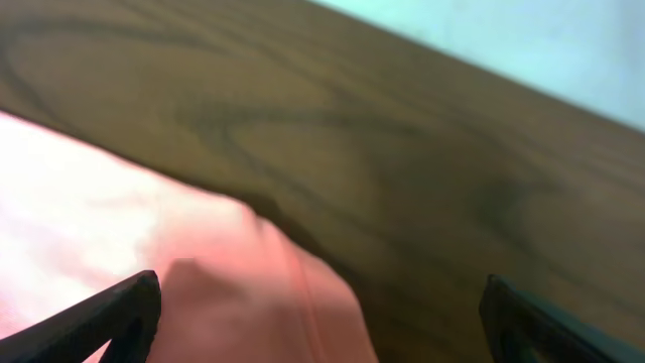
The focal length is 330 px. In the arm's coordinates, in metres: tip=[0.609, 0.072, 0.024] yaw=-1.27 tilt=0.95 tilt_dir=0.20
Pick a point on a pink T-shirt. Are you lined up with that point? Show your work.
Pink T-shirt: pixel (102, 221)
Going straight down, the gripper lands at: (309, 311)
Error right in the image ≈ -0.077 m
Error up in the image ≈ 0.028 m
Image right, in the arm's axes = (cos(yaw), sin(yaw)) = (cos(-1.27), sin(-1.27)) = (0.296, -0.955)
Image up, in the arm's axes = (-sin(yaw), cos(yaw)) = (0.955, 0.296)
Move = error right × image right + error up × image up = -0.077 × (0.296, -0.955) + 0.028 × (0.955, 0.296) = (0.004, 0.082) m
Goal = tip + move = (0.609, 0.072) + (0.004, 0.082) = (0.613, 0.154) m
Distance to move = √(0.004² + 0.082²) = 0.082 m
Lined up (within 0.02 m)? 0.082 ≥ 0.02, so no
